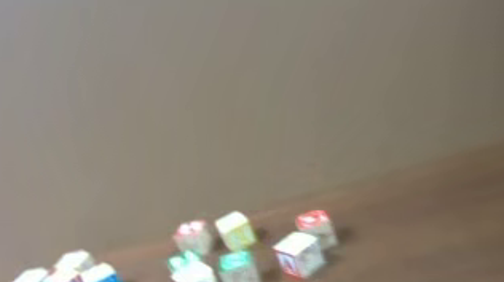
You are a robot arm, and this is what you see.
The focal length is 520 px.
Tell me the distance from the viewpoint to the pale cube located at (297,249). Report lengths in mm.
~473 mm
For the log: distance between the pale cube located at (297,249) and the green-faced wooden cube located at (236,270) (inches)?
~2.3 in
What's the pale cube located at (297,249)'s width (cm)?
~4.1 cm
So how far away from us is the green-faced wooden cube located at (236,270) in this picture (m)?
~0.477 m
